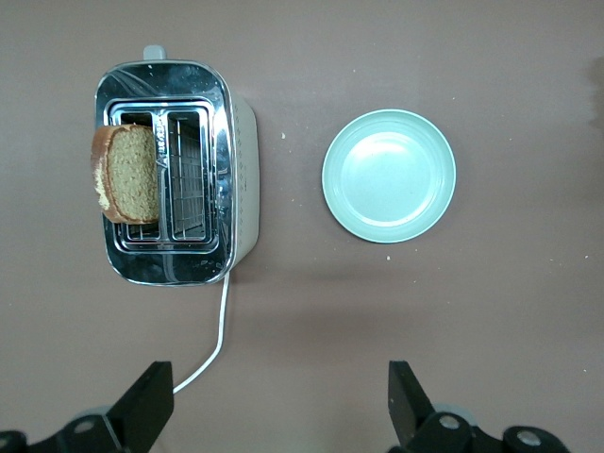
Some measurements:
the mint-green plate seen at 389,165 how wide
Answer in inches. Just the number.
7.7

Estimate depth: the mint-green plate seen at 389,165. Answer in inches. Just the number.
22.0

